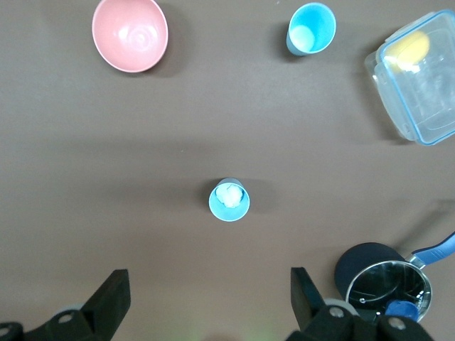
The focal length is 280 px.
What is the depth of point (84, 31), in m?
0.526
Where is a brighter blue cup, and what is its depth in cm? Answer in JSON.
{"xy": [311, 30], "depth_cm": 51.1}
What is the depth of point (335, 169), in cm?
57.9
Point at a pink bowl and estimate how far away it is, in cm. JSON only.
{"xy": [130, 32], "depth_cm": 51.7}
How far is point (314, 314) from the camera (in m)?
0.112
